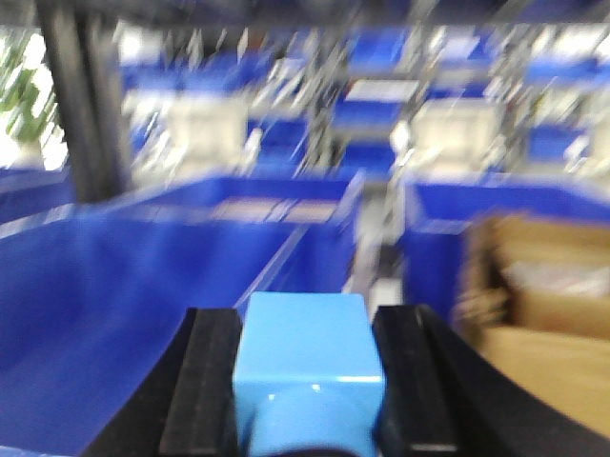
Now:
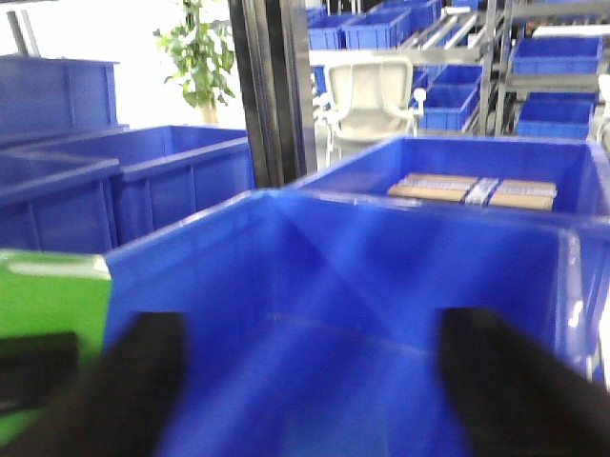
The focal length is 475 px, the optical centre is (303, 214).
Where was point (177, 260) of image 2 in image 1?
out of view
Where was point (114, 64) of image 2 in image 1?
out of view
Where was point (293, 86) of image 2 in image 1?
[112, 128]
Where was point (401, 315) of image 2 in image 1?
hidden
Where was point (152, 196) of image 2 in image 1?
out of view
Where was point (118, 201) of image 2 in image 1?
out of view
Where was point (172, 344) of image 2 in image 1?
on the gripper
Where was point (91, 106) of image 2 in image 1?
out of view
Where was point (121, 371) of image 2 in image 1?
on the gripper
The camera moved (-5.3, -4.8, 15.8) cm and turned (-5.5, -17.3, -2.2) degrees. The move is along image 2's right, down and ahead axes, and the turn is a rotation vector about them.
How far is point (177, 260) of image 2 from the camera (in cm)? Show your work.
Match in image 1: out of view, so can't triangulate
Estimated depth ≈ 41.5 cm
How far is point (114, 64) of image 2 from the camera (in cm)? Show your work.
Match in image 1: out of view, so can't triangulate
Estimated depth ≈ 118.9 cm
